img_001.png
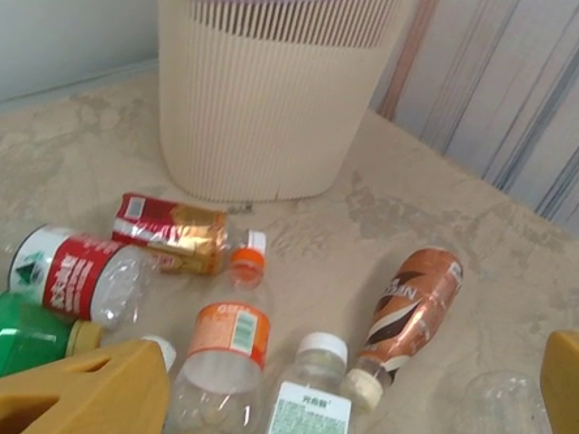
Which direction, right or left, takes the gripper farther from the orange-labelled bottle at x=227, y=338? right
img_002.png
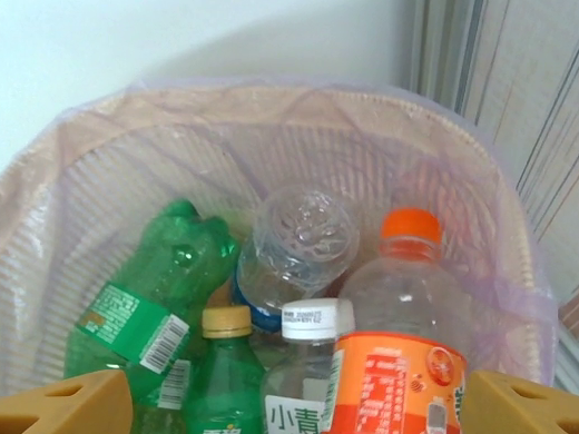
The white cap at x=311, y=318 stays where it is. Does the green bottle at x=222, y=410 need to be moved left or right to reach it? right
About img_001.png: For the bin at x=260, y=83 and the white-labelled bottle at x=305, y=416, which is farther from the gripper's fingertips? bin
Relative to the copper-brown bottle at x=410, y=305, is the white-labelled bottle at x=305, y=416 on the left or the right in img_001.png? left
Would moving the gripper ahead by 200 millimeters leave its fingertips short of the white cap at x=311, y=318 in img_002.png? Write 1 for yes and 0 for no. 0
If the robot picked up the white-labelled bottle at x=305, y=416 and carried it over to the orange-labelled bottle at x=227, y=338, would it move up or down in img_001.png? up
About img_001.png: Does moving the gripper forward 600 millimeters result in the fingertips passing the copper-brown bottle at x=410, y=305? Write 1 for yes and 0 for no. 1
